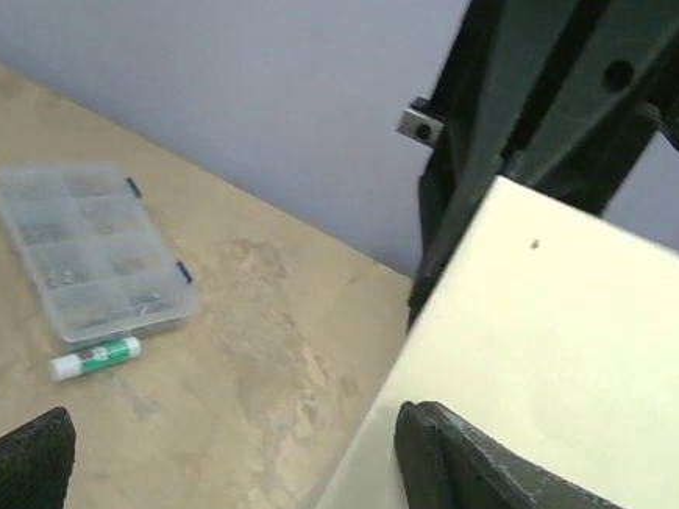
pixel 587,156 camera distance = 22.4 centimeters
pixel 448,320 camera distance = 15.7 centimeters
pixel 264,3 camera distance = 74.5 centimeters
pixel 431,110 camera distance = 25.9 centimeters
